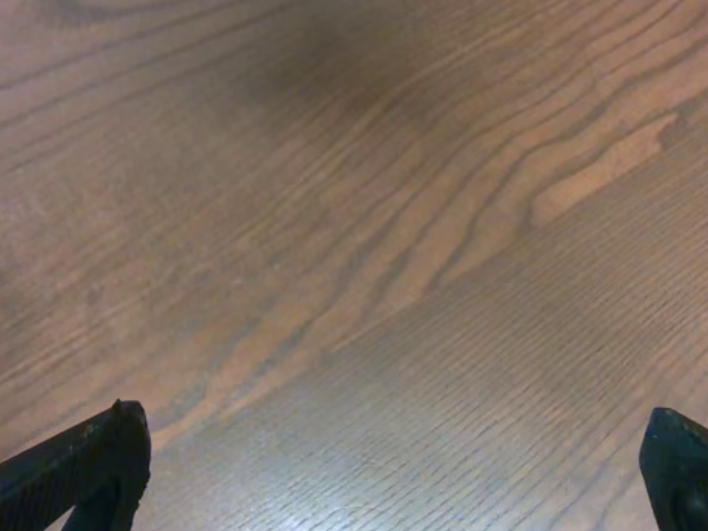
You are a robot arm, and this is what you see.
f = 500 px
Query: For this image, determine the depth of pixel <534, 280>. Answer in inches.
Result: Roughly 11.9 in from the viewpoint.
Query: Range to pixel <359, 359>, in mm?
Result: That's 299 mm.
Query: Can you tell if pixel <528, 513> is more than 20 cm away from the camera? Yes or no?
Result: Yes.
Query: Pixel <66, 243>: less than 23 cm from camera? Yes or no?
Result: No.
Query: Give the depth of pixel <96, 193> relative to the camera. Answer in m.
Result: About 0.312 m from the camera.
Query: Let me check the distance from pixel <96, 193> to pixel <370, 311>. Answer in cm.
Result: It's about 17.9 cm.
